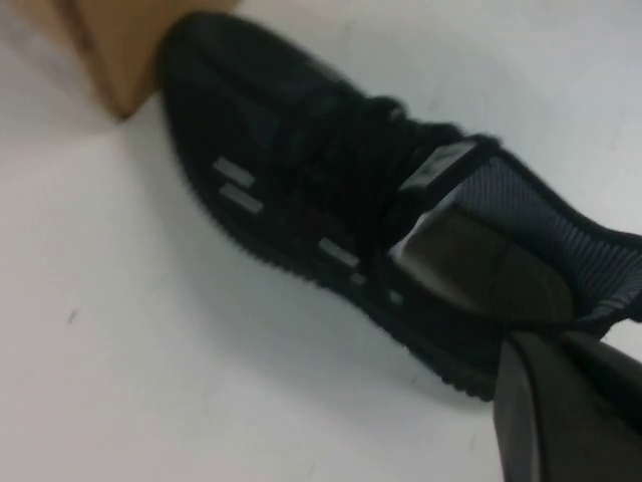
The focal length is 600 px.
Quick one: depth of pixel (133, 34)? 0.296 m
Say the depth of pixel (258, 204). 0.293 m
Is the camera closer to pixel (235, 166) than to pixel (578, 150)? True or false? true
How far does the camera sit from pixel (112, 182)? 0.334 m
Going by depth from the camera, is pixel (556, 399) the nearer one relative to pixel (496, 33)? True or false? true
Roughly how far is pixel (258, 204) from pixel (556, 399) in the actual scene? 0.222 m
